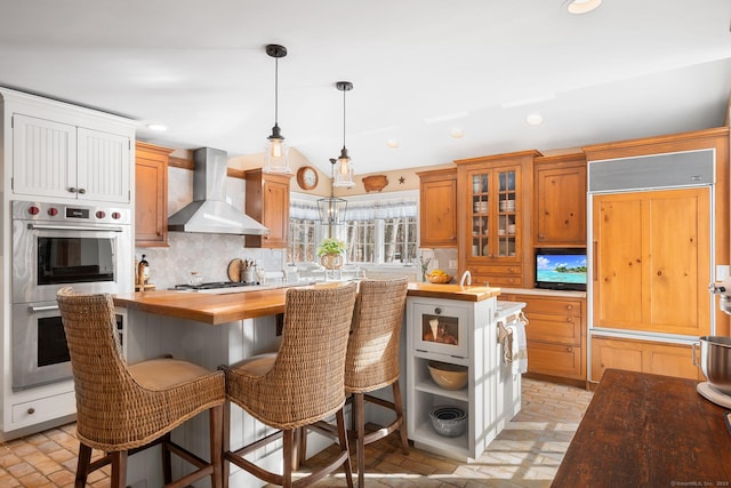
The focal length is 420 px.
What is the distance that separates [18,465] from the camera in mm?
2559

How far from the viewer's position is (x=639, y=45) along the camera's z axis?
93.4 inches

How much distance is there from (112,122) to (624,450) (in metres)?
3.93

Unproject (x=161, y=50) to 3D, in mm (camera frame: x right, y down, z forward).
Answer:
(-1189, -1126, 2453)

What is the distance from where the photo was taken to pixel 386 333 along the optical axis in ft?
7.57

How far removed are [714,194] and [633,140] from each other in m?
0.81

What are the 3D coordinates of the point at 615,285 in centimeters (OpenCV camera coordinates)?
(224, 37, 377)

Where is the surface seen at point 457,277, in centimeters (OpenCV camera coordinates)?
(109, 39, 499)

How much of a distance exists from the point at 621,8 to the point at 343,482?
278 centimetres

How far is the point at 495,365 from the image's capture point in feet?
8.93

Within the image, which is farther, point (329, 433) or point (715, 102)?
point (715, 102)

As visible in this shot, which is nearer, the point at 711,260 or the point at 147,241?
the point at 711,260

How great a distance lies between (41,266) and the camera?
302 centimetres

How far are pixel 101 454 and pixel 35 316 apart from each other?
1.10m

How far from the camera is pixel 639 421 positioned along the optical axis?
1.14 m

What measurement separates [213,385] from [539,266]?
3583 mm

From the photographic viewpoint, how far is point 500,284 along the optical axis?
14.8 feet

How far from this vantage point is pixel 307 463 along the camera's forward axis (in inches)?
98.6

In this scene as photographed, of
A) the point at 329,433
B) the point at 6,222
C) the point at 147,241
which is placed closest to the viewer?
the point at 329,433

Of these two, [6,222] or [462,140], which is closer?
[6,222]

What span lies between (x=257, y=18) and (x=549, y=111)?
10.6 ft

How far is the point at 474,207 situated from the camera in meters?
4.71

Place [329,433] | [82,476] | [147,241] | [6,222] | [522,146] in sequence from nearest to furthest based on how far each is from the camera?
[82,476] < [329,433] < [6,222] < [147,241] < [522,146]
